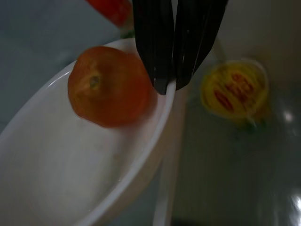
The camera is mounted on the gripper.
(1) Check whether the tomato located at 109,86 measures more than 1 inch from side to side.
A. No
B. Yes
Solution: B
(2) The tomato located at 109,86 and the white bowl located at 70,189: which one is nearer to the camera?
A. the tomato
B. the white bowl
Solution: A
(3) Calculate the distance from the white bowl located at 70,189 to the tomato located at 109,86. Use inches. A rough figure will do.
Solution: 4 inches
